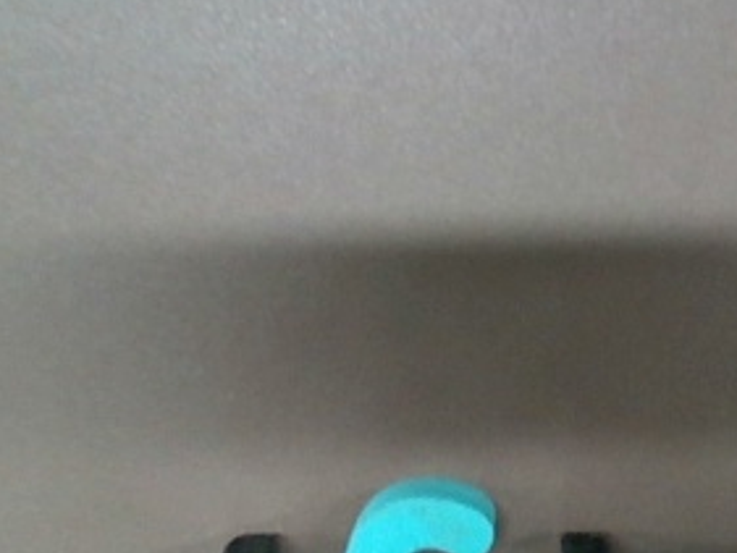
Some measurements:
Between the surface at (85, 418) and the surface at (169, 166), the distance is 0.040m.
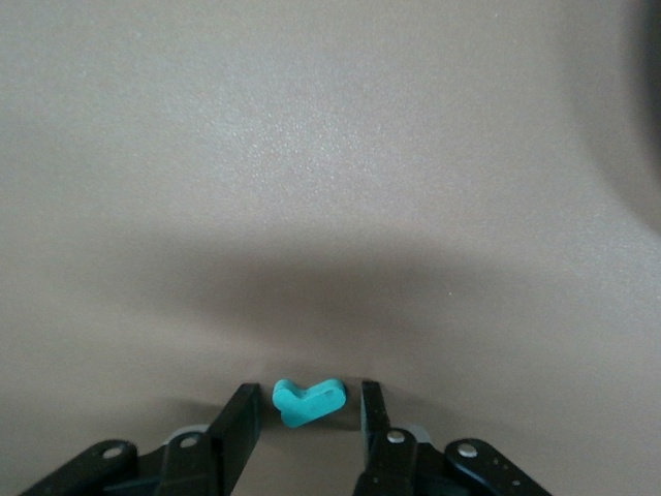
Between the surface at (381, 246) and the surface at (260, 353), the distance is 0.061m.
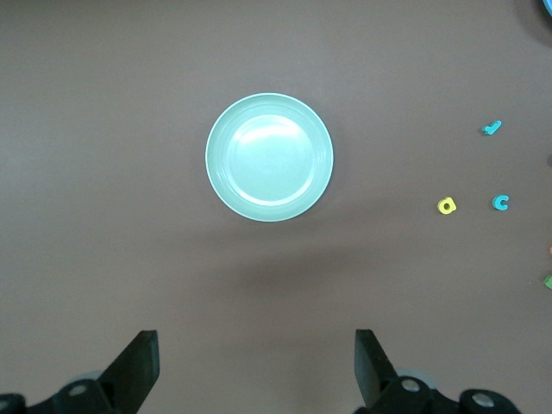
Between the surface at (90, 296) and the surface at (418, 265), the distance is 0.572m.
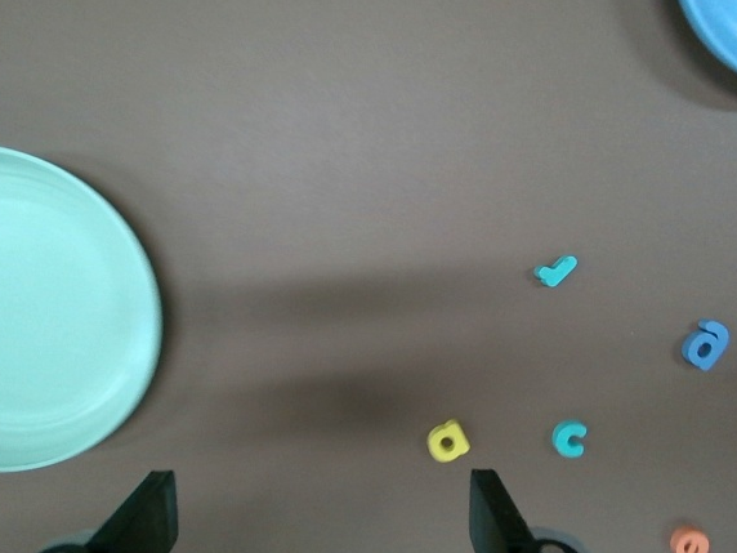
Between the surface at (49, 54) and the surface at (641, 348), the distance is 0.432m.
